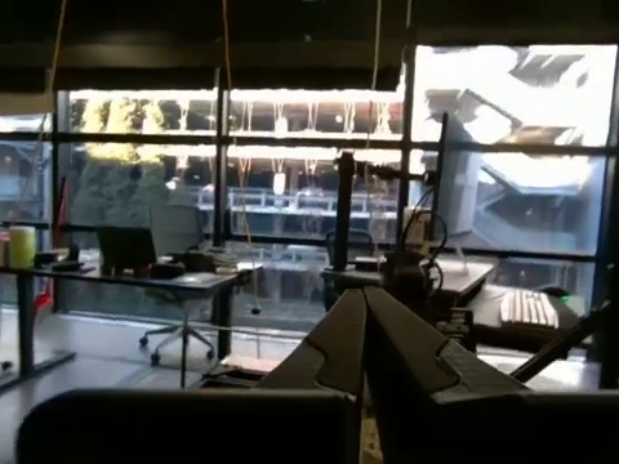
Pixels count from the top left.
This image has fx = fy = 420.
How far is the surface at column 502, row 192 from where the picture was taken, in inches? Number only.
128.7

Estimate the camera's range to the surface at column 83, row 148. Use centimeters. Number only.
367.6

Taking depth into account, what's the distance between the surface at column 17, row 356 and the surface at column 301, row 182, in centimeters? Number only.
234.3

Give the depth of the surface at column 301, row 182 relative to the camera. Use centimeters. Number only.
343.8

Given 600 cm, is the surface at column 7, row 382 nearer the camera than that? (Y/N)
Y

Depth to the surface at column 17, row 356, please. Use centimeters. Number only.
284.8

